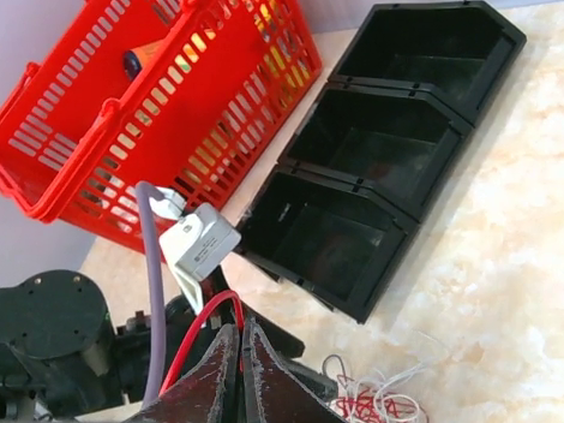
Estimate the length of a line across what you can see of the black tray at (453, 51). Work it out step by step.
True size: about 18.0 cm
Opposite edges: (361, 27), (506, 71)
Size in the image = sqrt((506 - 361)^2 + (71 - 27)^2) = 152 px
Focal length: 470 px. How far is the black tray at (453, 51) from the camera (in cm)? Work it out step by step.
Depth = focal length * true size / size in the image = 470 * 18.0 / 152 = 55.7 cm
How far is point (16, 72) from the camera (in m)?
0.75
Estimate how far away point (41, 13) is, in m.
0.76
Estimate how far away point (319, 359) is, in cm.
51.7
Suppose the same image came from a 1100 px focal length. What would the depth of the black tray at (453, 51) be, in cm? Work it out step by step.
Depth = focal length * true size / size in the image = 1100 * 18.0 / 152 = 130.3 cm
